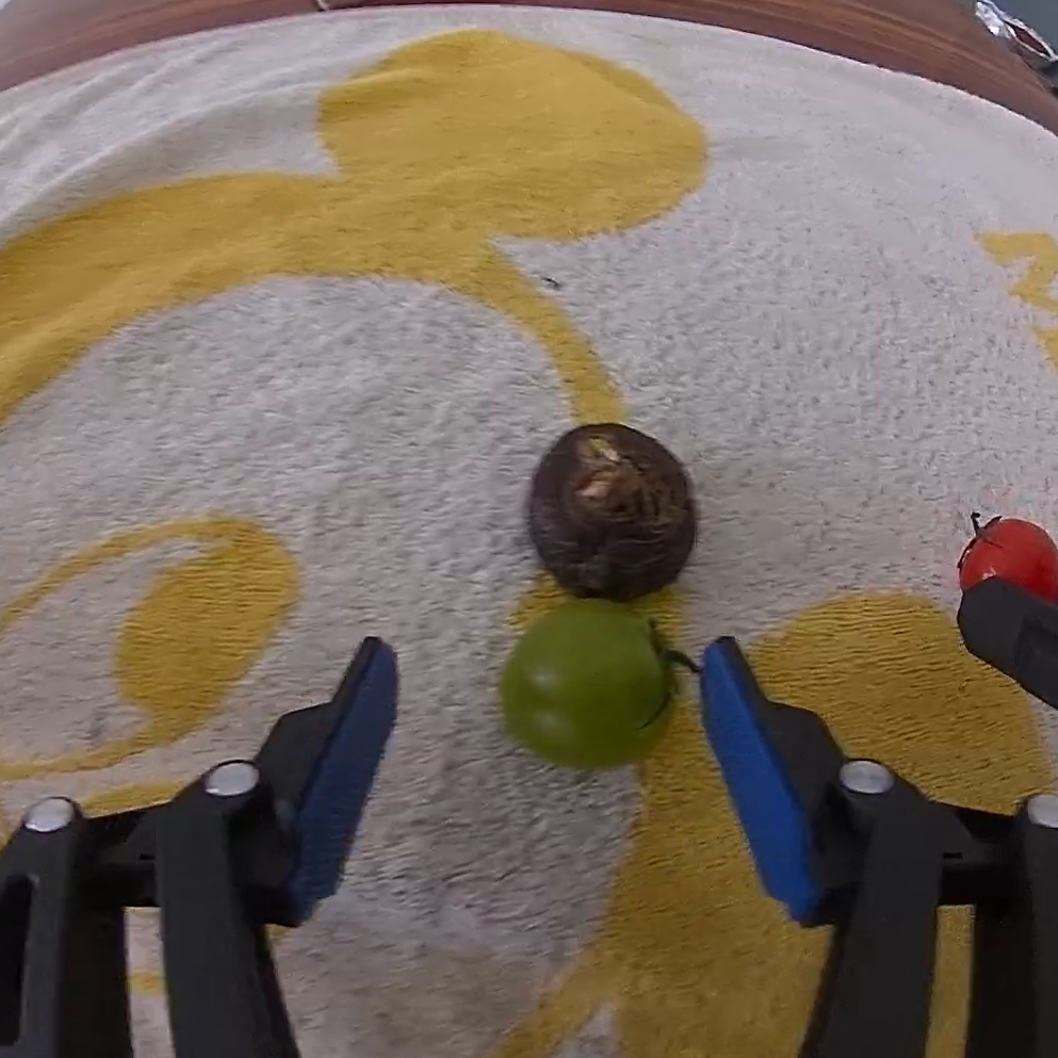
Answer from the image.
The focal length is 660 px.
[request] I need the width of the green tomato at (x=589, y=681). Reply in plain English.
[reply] 3.2 cm, roughly.
